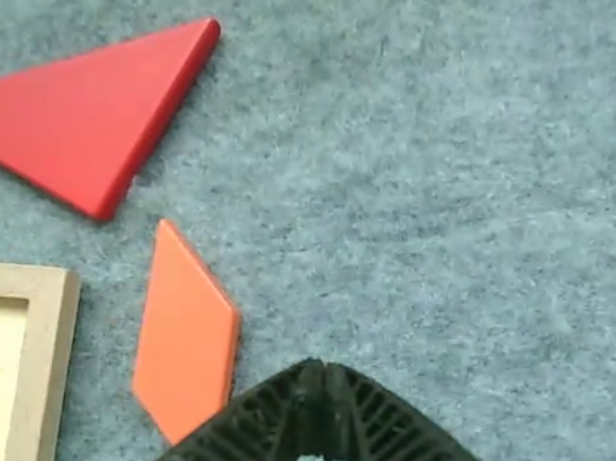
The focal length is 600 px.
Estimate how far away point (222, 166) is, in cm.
18.1
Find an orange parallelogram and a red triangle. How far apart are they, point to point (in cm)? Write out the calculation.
Orange parallelogram: at (186, 330), depth ≈ 17.2 cm
Red triangle: at (83, 110), depth ≈ 17.8 cm
Gap in the image plane ≈ 7.2 cm
Depth gap = 17.8 - 17.2 = 0.6 cm
Straight-line distance = sqrt(gap in the image plane^2 + depth gap^2) = sqrt(7.2^2 + 0.6^2) = 7.2 cm
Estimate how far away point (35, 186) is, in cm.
18.3
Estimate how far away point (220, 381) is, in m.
0.168
